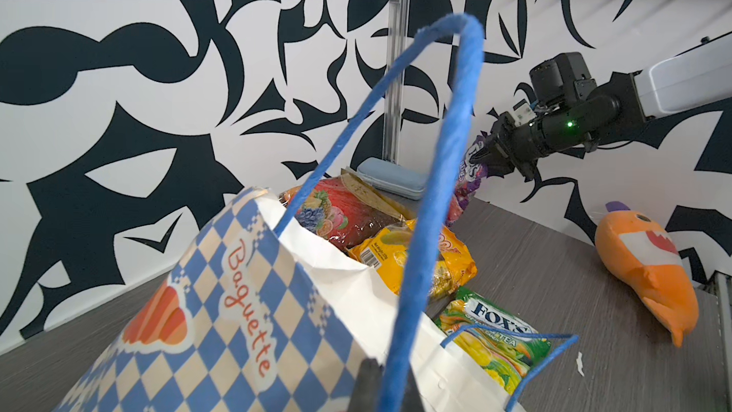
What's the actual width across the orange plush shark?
8.8 cm

